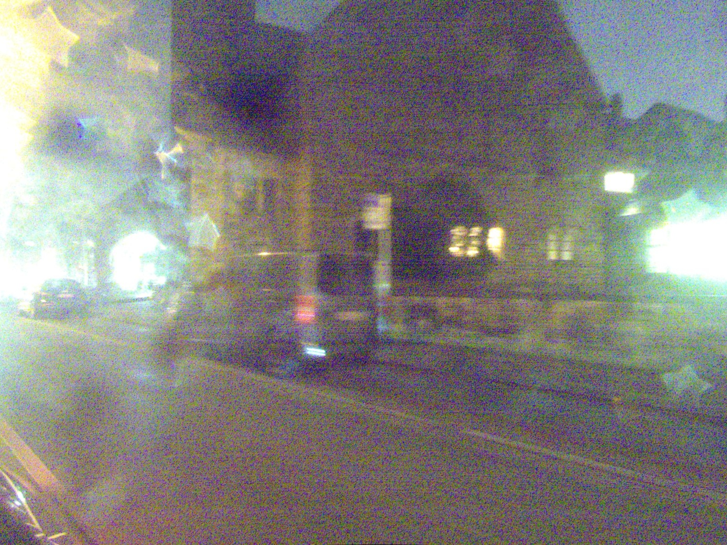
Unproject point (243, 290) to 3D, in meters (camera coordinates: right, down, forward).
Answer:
(-1.88, 0.28, 7.20)

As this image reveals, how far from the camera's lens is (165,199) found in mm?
40714

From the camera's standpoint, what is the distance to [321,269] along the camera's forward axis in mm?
6352

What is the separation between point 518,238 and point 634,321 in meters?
15.6

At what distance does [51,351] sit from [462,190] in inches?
559

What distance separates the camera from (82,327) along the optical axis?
1470 cm

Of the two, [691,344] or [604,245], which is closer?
[691,344]

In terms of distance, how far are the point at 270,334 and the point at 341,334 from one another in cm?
108

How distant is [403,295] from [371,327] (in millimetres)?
3085

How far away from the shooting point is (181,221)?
39.8 m

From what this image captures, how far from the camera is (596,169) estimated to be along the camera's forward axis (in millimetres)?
23762

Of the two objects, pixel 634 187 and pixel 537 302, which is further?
pixel 634 187

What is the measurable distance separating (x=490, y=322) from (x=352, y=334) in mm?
3833

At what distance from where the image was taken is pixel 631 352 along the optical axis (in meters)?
6.77

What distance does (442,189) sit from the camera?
17998 mm

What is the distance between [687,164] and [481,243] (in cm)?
2198

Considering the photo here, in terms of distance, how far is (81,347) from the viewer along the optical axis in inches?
409

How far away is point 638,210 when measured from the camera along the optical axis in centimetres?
2521

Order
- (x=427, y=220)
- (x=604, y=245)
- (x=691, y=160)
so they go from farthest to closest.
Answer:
(x=691, y=160) > (x=604, y=245) > (x=427, y=220)

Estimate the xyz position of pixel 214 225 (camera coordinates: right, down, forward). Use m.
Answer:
(-7.62, -2.34, 23.55)

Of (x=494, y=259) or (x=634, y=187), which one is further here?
(x=634, y=187)

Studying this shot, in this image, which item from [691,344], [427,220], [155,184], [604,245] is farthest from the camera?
[155,184]

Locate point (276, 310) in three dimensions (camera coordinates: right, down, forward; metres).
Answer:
(-1.24, 0.53, 6.50)
